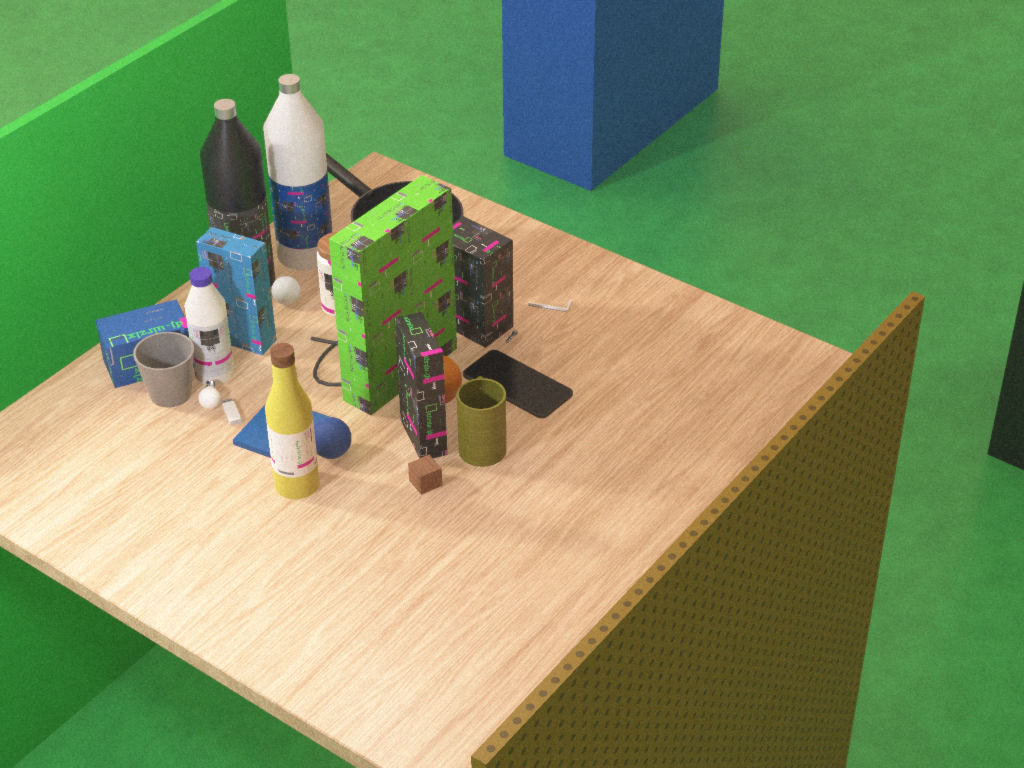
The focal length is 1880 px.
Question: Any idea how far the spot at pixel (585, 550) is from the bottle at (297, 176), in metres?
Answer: 0.75

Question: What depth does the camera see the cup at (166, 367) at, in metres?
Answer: 2.67

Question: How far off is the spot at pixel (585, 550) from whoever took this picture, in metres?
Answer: 2.42

